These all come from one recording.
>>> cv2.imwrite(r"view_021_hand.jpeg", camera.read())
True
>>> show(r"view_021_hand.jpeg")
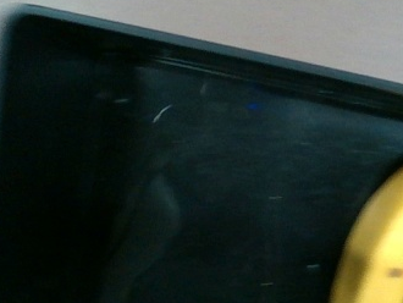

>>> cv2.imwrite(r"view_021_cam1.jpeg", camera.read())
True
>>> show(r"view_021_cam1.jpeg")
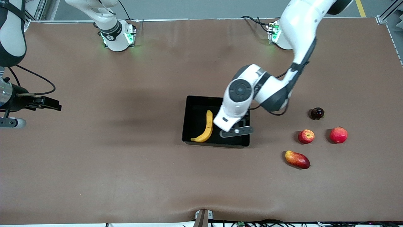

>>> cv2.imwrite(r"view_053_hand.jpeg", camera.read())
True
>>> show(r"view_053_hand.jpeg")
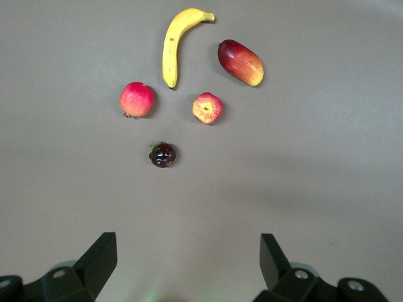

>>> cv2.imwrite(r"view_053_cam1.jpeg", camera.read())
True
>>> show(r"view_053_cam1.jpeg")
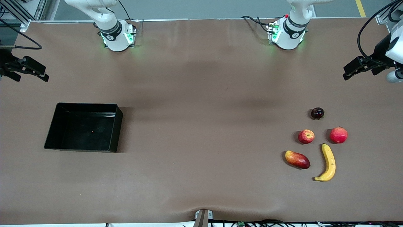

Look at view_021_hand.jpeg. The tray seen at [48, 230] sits 27 centimetres from the camera.
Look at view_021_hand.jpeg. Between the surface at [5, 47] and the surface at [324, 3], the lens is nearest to the surface at [5, 47].
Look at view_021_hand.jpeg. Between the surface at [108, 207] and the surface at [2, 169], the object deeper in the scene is the surface at [108, 207].
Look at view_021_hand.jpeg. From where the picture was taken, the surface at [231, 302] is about 30 centimetres away.
